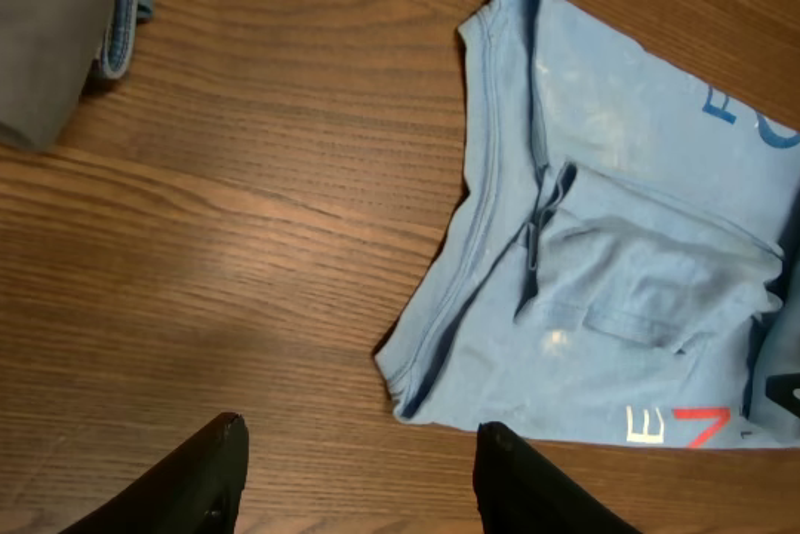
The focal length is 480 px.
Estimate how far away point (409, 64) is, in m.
0.263
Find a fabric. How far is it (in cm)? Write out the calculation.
Pixel: (578, 333)
Endpoints: (602, 442), (634, 42)
Apparent span = sqrt((634 - 602)**2 + (442 - 42)**2) = 401 px
Real span ~ 26.0 cm
Depth = focal length * real span / apparent span = 480 * 26.0 / 401 = 31.1 cm
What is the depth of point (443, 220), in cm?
27.4
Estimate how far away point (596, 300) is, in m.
0.286
